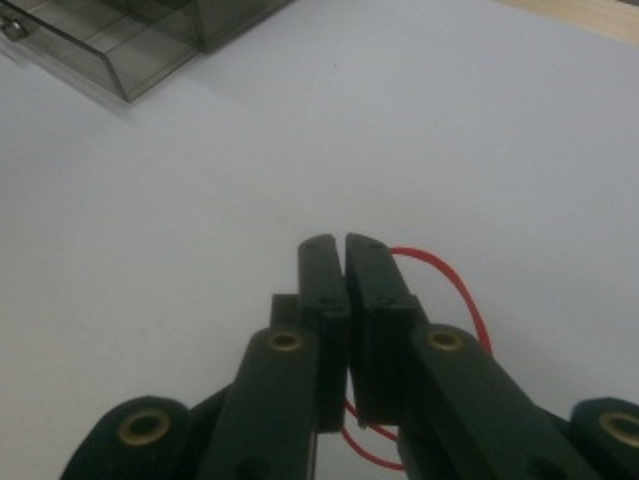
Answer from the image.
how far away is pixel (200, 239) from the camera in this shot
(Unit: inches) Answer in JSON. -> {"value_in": 7.9}
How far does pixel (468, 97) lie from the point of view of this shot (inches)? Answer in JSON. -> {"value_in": 10.2}
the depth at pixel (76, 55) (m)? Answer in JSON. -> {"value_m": 0.265}
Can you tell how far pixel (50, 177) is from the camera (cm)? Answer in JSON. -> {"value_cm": 22.3}
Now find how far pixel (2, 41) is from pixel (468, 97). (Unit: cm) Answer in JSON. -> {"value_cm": 31.8}
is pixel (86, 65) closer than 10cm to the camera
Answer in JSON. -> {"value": false}
